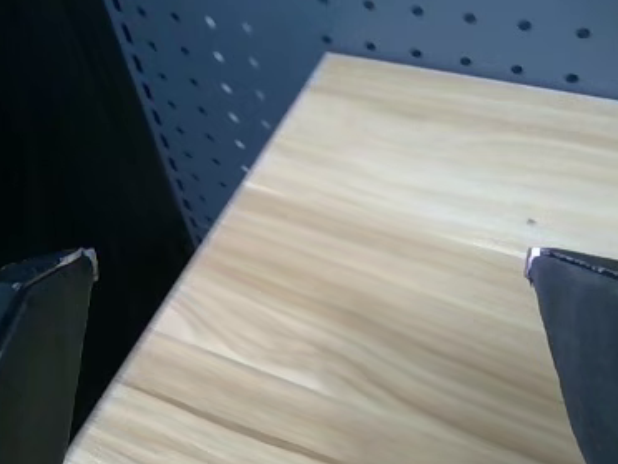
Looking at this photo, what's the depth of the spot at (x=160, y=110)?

Approximately 0.514 m

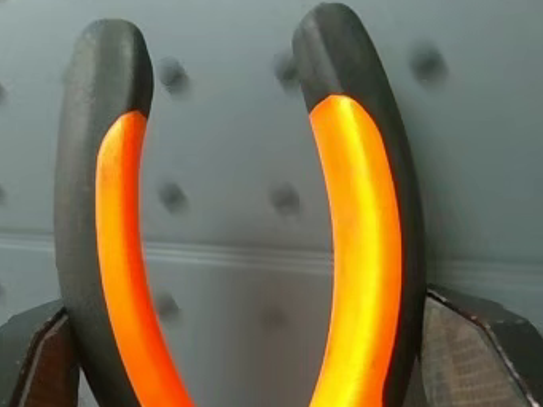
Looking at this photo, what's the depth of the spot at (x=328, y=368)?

Approximately 0.091 m

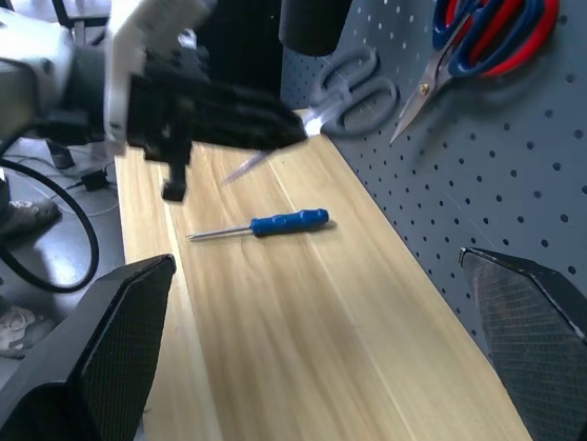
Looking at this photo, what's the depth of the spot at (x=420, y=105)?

Approximately 0.346 m

